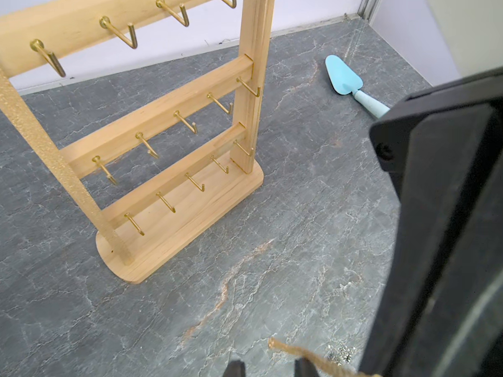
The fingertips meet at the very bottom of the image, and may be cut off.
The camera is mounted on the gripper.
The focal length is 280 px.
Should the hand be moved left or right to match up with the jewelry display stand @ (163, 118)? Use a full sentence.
To center on the jewelry display stand @ (163, 118), the arm must translate left.
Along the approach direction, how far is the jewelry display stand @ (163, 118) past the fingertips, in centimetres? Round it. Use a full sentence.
Moving straight along its axis, the tool tip reaches the level of the jewelry display stand @ (163, 118) after 21 centimetres.
